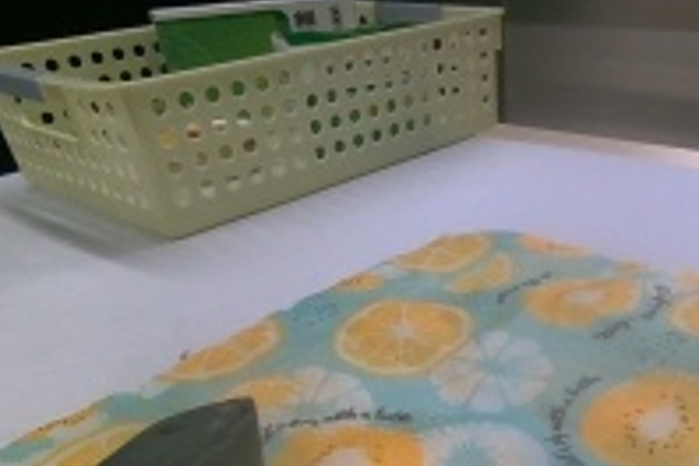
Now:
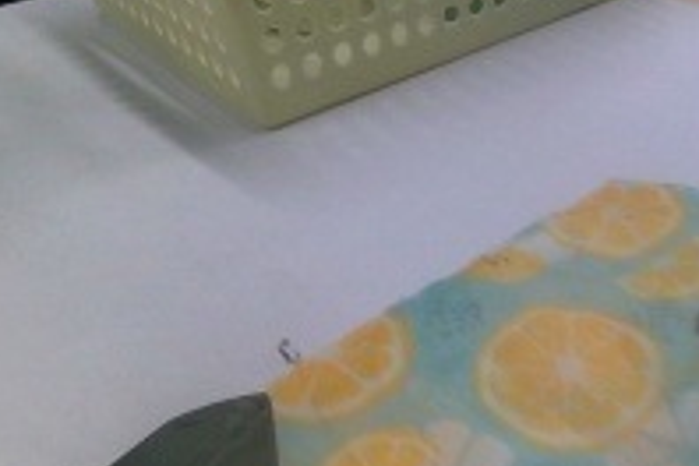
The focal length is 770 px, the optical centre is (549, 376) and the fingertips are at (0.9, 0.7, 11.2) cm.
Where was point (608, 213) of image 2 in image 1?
[437, 250]
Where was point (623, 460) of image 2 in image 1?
[442, 375]
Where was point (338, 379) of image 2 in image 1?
[225, 355]
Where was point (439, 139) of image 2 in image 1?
[311, 232]
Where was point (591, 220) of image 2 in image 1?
[424, 255]
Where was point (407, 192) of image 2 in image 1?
[285, 261]
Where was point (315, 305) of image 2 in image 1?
[210, 330]
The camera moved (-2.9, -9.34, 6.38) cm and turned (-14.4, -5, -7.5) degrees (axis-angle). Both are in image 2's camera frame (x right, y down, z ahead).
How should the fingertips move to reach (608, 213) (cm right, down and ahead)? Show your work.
In image 1: (437, 250)
Lens distortion: small
Without the rotation = (437, 250) rotated by (14.4, 5, 7.5) degrees = (531, 30)
Shift in y = 30 − 213 = -183 px
Pixels from centre = 30 − 376 = -346 px
Depth = (focal length × move down − pixels from centre × move ahead) ÷ shift = (770 × (-9.34) − (-346) × 6.38) ÷ (-183) = (-7191.8 − (-2207.48)) ÷ (-183) = -4984.32 ÷ (-183) = 27.2 cm
Right of the camera = (x − centre x) × depth ÷ focal length = (608 − 549) × 27.2 ÷ 770 = 2.1 cm
Down from the camera = (y − centre y) × depth ÷ focal length = (213 − 376) × 27.2 ÷ 770 = -5.8 cm
Offset = (right, down, depth) − fingertips = (2.1, -5.8, 27.2) − (0.9, 0.7, 11.2) = (1.2, -6.5, 16.0) cm
Between the fingers? no
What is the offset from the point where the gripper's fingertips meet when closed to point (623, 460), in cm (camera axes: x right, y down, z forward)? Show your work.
In image 1: (442, 375)
Lens distortion: small
Without the rotation = (442, 375) rotated by (14.4, 5, 7.5) degrees = (522, 168)
Shift in y = 168 − 460 = -292 px
Pixels from centre = 168 − 376 = -208 px
Depth = (focal length × move down − pixels from centre × move ahead) ÷ shift = (770 × (-9.34) − (-208) × 6.38) ÷ (-292) = (-7191.8 − (-1327.04)) ÷ (-292) = -5864.76 ÷ (-292) = 20.1 cm
Right of the camera = (x − centre x) × depth ÷ focal length = (623 − 549) × 20.1 ÷ 770 = 1.9 cm
Down from the camera = (y − centre y) × depth ÷ focal length = (460 − 376) × 20.1 ÷ 770 = 2.2 cm
Offset = (right, down, depth) − fingertips = (1.9, 2.2, 20.1) − (0.9, 0.7, 11.2) = (1.0, 1.5, 8.9) cm
Between the fingers? no
